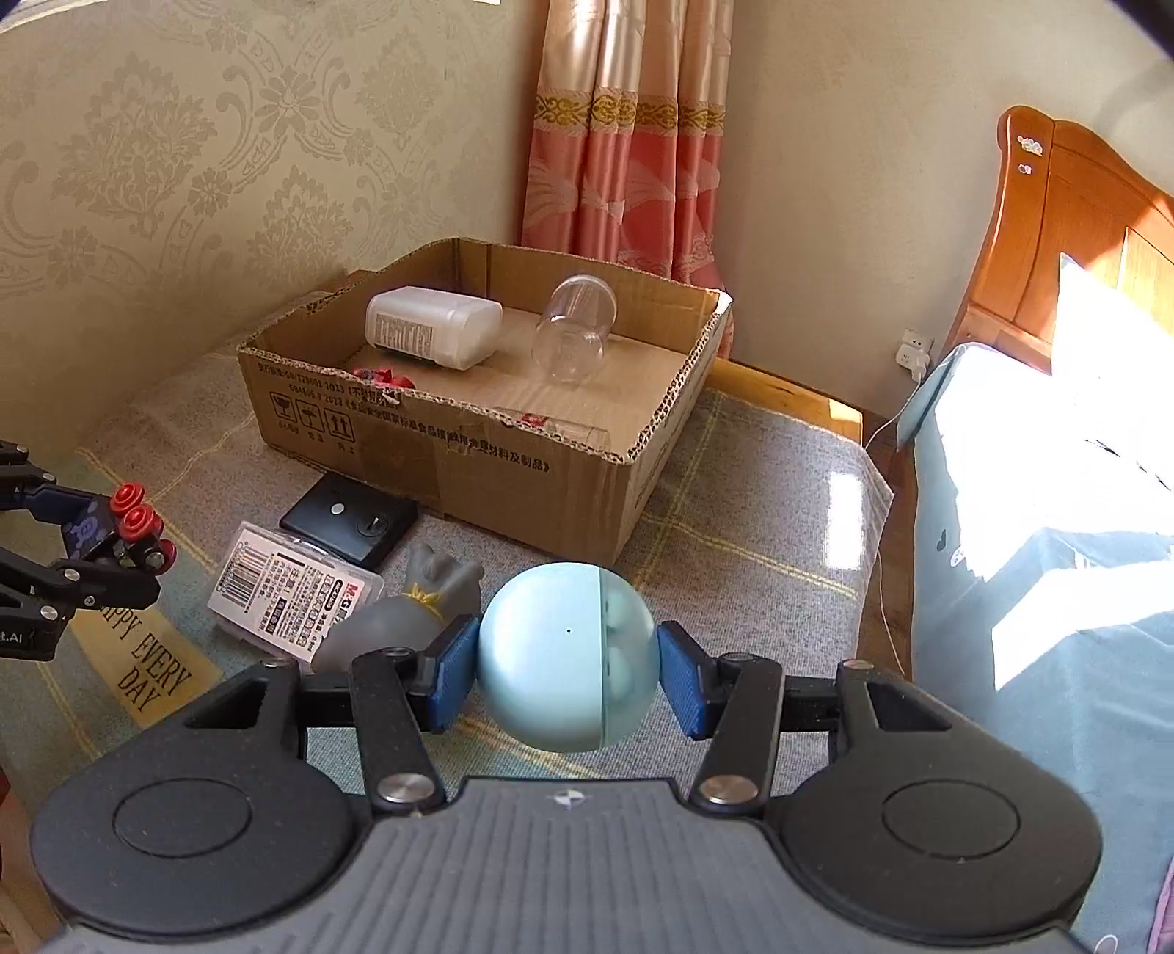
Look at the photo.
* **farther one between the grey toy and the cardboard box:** The cardboard box.
